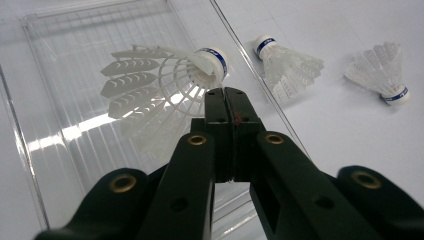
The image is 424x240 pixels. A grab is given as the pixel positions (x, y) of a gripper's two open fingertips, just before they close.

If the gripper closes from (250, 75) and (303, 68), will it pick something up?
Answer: No

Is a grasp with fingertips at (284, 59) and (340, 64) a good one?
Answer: No

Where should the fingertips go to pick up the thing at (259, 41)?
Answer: [[259, 68], [321, 76]]

